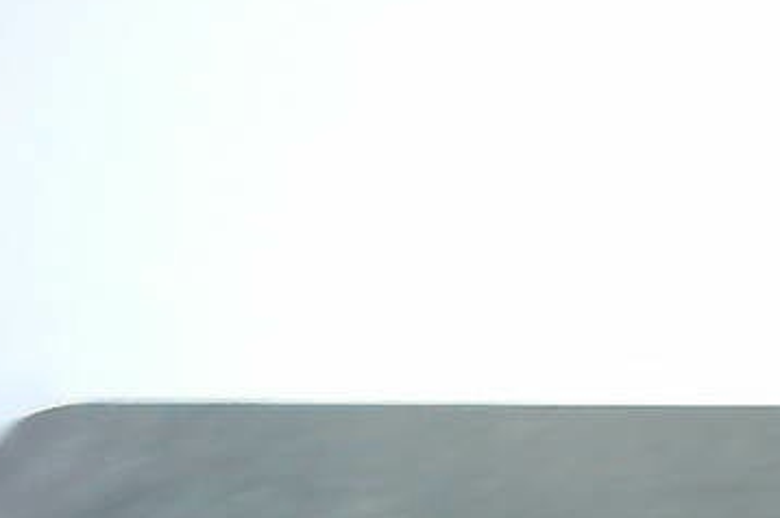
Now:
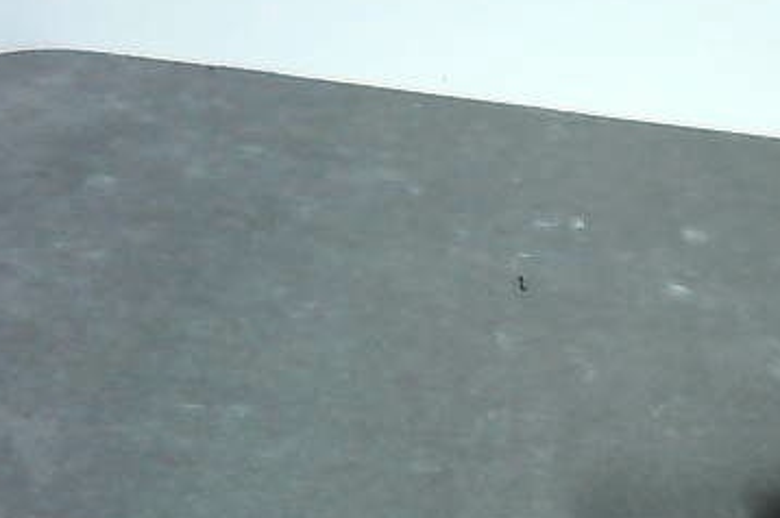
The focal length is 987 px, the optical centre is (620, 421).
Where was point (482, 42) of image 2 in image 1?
[446, 358]
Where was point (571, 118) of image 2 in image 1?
[529, 411]
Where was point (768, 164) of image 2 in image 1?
[702, 438]
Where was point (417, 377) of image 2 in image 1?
out of view
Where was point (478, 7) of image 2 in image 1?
[440, 332]
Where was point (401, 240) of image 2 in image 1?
out of view
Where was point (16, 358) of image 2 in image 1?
out of view
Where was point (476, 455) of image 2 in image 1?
out of view
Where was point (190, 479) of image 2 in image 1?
out of view
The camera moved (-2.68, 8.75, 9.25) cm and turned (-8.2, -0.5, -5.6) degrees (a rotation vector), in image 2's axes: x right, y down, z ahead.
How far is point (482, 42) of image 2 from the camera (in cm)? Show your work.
Match in image 1: (446, 358)
Lens distortion: small
Without the rotation = (446, 358) rotated by (8.2, 0.5, 5.6) degrees = (465, 198)
Disparity in y = 198 − 42 = 156 px
Pixels from centre = 198 − 421 = -223 px
Depth = (focal length × move down − pixels from centre × move ahead) ÷ disparity = (987 × 8.75 − (-223) × 9.25) ÷ 156 = (8636.25 − (-2062.75)) ÷ 156 = 10699 ÷ 156 = 68.6 cm
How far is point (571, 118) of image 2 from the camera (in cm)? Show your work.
Match in image 1: (529, 411)
Lens distortion: small
Without the rotation = (529, 411) rotated by (8.2, 0.5, 5.6) degrees = (545, 260)
Disparity in y = 260 − 118 = 142 px
Pixels from centre = 260 − 421 = -161 px
Depth = (focal length × move down − pixels from centre × move ahead) ÷ disparity = (987 × 8.75 − (-161) × 9.25) ÷ 142 = (8636.25 − (-1489.25)) ÷ 142 = 10125.5 ÷ 142 = 71.3 cm
